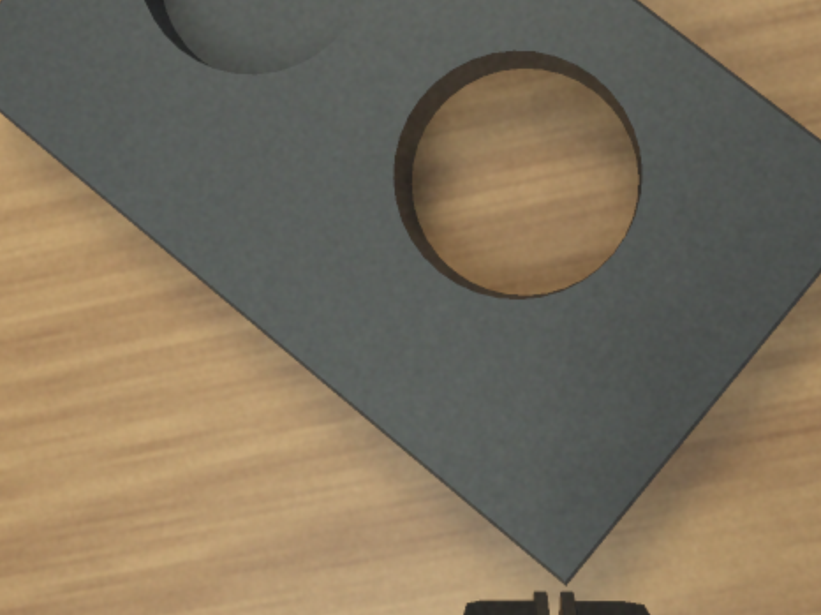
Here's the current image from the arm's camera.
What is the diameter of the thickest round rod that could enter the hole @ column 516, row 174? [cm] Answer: Around 2.7 cm.
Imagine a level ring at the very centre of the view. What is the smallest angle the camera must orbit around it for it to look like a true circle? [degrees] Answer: Around 9°.
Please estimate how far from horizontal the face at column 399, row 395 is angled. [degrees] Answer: Around 0°.
